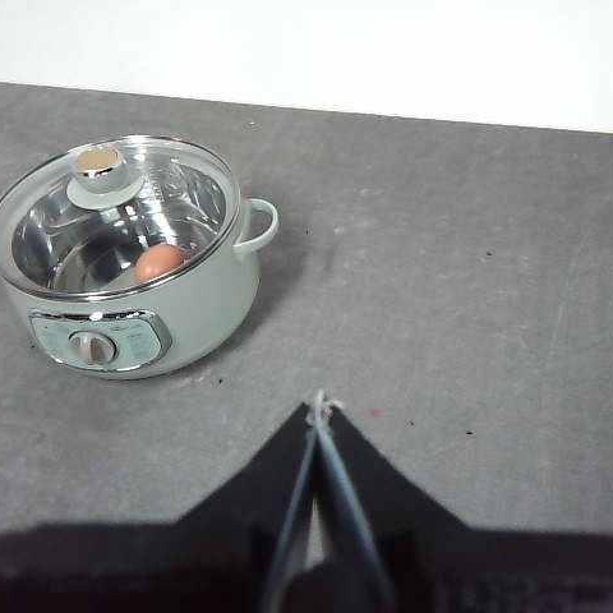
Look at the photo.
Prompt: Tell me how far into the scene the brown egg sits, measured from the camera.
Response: It's about 23.2 inches away.

